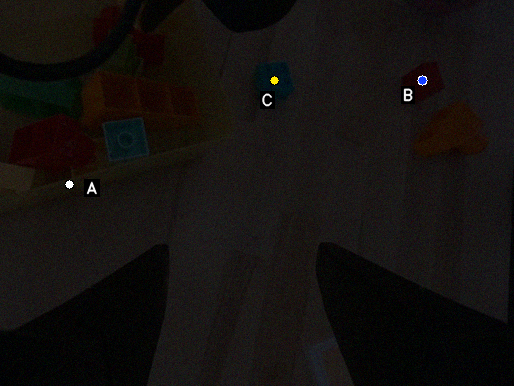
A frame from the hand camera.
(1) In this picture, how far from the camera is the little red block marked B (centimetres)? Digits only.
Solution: 37.3
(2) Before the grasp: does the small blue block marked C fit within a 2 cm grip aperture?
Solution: nope
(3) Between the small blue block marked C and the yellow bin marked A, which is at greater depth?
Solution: small blue block
